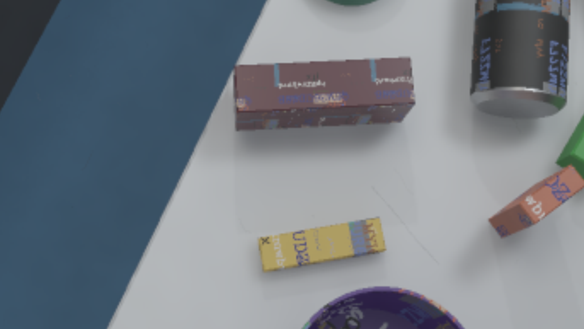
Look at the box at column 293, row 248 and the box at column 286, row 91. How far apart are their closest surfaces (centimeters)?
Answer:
5.6
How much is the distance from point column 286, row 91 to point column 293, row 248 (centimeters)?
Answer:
8.9
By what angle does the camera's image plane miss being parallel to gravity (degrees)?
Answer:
79
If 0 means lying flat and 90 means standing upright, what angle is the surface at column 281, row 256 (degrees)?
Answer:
1
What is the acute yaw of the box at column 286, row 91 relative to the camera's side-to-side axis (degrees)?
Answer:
4
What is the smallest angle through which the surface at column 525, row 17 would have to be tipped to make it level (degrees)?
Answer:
11
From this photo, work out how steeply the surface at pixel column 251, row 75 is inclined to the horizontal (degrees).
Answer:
0
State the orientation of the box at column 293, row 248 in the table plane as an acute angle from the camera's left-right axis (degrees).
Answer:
10
